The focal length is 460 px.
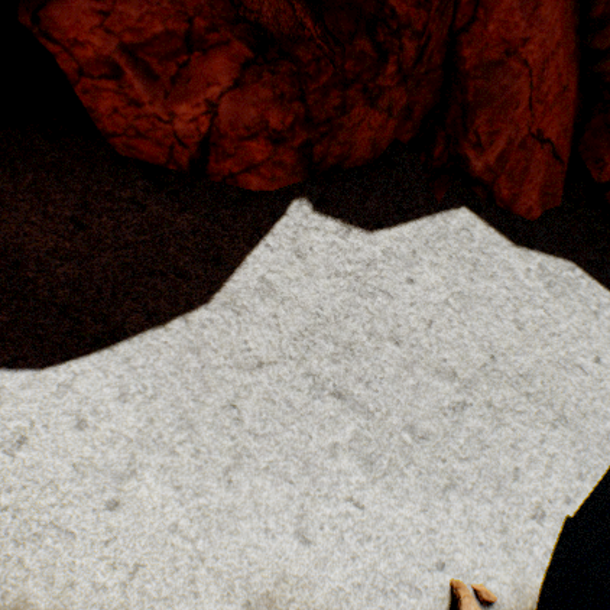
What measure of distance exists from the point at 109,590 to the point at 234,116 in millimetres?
7129

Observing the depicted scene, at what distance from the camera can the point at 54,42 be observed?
8.16 metres

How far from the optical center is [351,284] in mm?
8473

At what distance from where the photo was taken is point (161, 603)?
19.4 feet

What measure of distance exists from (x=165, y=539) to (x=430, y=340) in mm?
5342

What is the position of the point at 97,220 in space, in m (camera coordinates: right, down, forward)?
(-3.46, -1.43, 7.90)

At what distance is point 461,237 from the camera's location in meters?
9.56

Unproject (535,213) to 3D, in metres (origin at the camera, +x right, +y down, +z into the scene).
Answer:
(5.42, -2.16, 10.52)

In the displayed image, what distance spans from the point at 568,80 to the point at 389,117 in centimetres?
521

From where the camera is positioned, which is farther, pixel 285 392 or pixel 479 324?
pixel 479 324

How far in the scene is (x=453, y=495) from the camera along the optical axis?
7.78 m

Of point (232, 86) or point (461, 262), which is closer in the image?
point (232, 86)

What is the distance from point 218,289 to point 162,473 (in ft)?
9.68

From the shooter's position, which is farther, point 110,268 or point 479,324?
point 479,324

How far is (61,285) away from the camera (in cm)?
751

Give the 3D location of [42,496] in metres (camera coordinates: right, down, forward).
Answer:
(-3.32, 2.43, 6.15)

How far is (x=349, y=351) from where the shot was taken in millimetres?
8055

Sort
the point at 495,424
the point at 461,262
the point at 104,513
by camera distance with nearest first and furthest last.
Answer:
the point at 104,513 → the point at 495,424 → the point at 461,262

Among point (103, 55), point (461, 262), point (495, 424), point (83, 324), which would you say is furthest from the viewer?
point (461, 262)

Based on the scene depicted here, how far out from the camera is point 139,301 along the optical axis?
764 cm

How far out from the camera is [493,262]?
9.70 meters

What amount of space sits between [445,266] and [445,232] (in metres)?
0.78

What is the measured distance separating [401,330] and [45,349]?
228 inches
